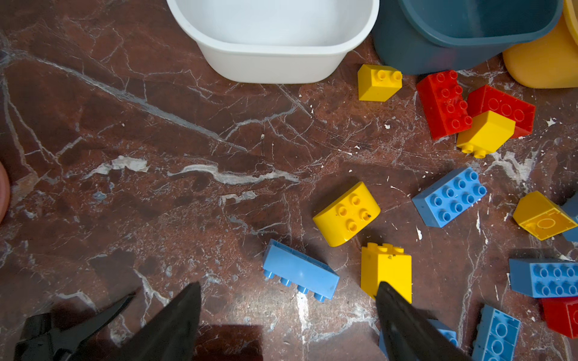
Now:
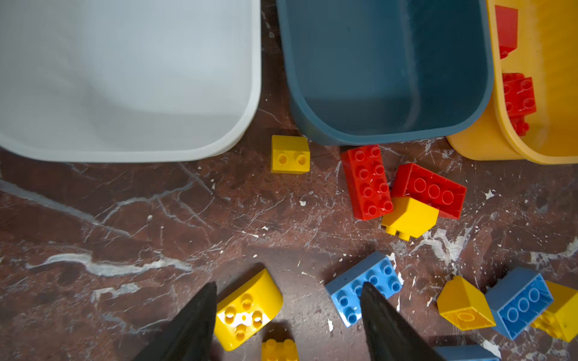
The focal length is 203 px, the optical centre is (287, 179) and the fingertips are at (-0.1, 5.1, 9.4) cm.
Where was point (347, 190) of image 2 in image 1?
[424, 116]
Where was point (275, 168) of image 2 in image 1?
[373, 86]
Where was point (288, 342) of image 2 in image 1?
[387, 245]
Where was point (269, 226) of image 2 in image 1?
[360, 145]
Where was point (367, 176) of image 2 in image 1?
[448, 95]
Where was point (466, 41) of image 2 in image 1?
out of view
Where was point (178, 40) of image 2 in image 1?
out of view
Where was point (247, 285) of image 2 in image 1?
[350, 191]
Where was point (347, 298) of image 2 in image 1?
[441, 198]
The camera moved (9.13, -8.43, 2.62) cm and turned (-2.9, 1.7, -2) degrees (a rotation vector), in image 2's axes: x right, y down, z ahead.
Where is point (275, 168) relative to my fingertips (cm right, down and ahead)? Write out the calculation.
In image 1: (373, 86)
Lens distortion: small
Corrected for the turn = (373, 86) rotated by (2.9, -1.7, 2) degrees = (371, 78)
Parallax in x = 371 - 275 = 96 px
Pixels from centre = 371 - 287 = 84 px
Depth = (focal length * move right - pixels from centre * move ahead) / parallax = (203 * 9.13 - 84 * 2.62) / 96 = (1853.39 - 220.08) / 96 = 1633.31 / 96 = 17.0 cm
Right of the camera ~ -1.1 cm
Down from the camera ~ -0.8 cm
From the fingertips = (right, down, depth) - fingertips = (-1.1, -0.8, 17.0) - (-0.1, 5.1, 9.4) = (-1.0, -5.9, 7.6) cm
Between the fingers? no
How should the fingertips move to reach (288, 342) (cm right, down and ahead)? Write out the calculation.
In image 1: (387, 245)
Lens distortion: small
Corrected for the turn = (387, 245) rotated by (2.9, -1.7, 2) degrees = (376, 236)
Parallax in y = 236 - 342 = -106 px
Pixels from centre = 236 - 179 = 57 px
Depth = (focal length * move down - pixels from centre * move ahead) / parallax = (203 * (-8.43) - 57 * 2.62) / (-106) = (-1711.29 - 149.34) / (-106) = -1860.63 / (-106) = 17.6 cm
Right of the camera ~ 0.1 cm
Down from the camera ~ 13.3 cm
From the fingertips = (right, down, depth) - fingertips = (0.1, 13.3, 17.6) - (-0.1, 5.1, 9.4) = (0.2, 8.2, 8.2) cm
Between the fingers? no
